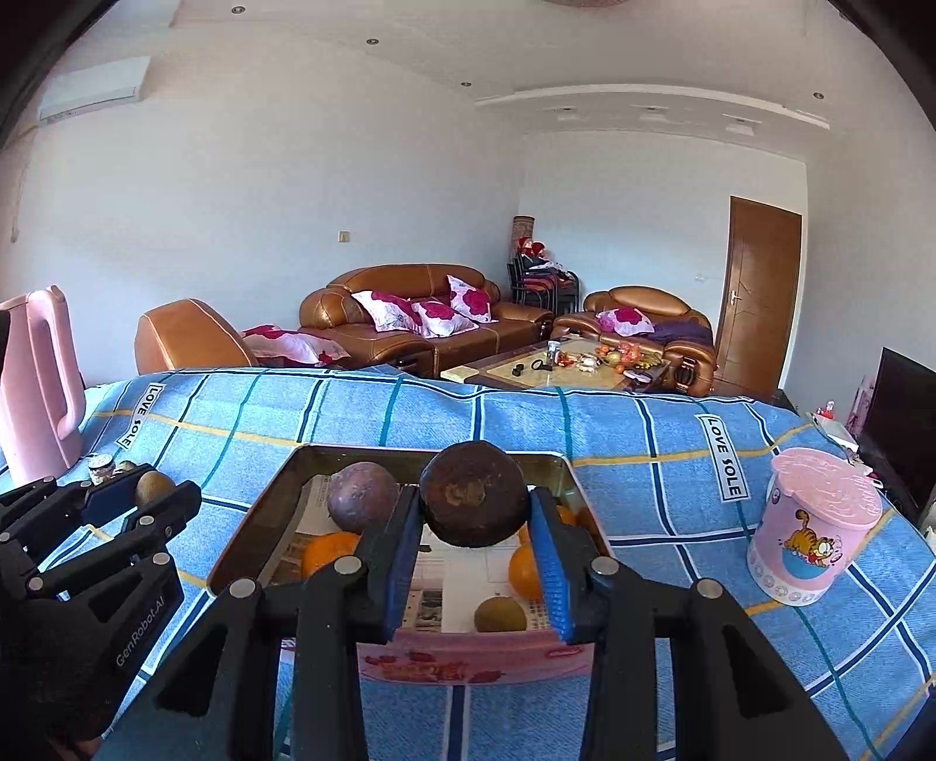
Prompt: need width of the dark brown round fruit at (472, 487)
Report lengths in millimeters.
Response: It measures about 33 mm.

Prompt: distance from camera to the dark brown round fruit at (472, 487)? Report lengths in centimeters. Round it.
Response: About 11 cm from the camera.

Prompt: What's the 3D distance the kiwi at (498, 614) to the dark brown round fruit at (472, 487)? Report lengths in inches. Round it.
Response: The distance is about 4 in.

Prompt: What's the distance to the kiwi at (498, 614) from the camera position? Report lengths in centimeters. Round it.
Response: Roughly 16 cm.

